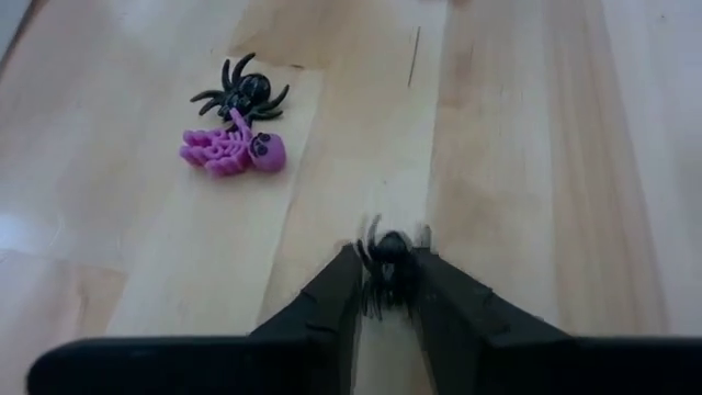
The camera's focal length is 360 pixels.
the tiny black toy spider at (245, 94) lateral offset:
left by 51 mm
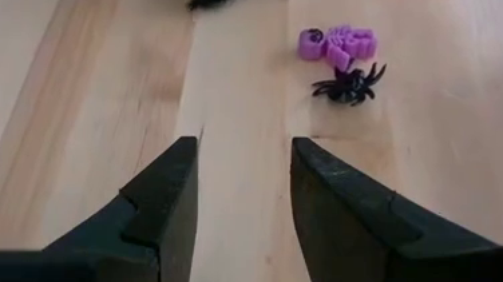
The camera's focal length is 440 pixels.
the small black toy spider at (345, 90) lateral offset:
right by 47 mm
